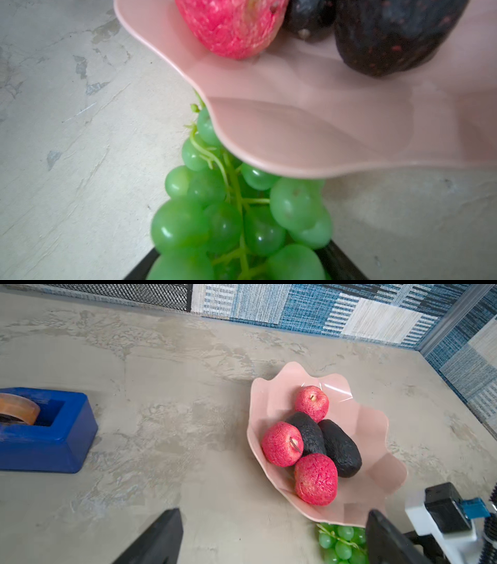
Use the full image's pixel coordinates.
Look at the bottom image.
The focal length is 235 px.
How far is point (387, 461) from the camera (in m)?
0.361
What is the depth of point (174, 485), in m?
0.290
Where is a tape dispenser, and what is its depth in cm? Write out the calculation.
Pixel: (22, 441)
Opposite edges: (21, 471), (24, 387)
Apparent size = sqrt((24 - 21)**2 + (471 - 387)**2) = 84 px
Actual size ~ 8.1 cm
Distance = focal length * actual size / apparent size = 235 * 8.1 / 84 = 22.7 cm
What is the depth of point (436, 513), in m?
0.213
